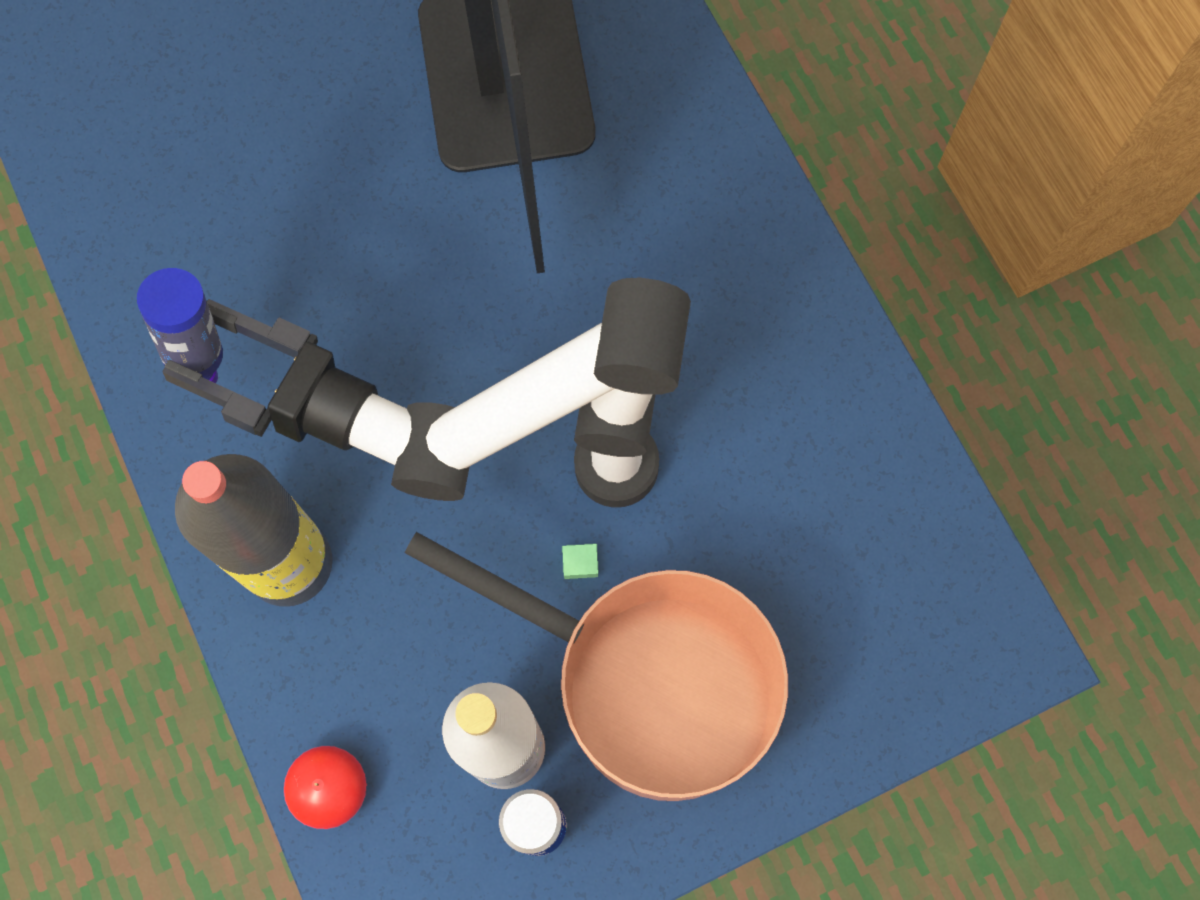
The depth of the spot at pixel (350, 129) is 1.57m.
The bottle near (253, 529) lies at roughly 1.20m from the camera.
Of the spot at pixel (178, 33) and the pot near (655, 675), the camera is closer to the pot near (655, 675).
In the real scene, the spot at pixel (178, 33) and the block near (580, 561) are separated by 0.75m, point to point.
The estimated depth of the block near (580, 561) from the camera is 1.42m.
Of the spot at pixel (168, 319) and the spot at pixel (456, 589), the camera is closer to the spot at pixel (168, 319).
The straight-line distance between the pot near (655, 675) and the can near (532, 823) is 0.22m.
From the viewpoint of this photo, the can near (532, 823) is 1.24m away.
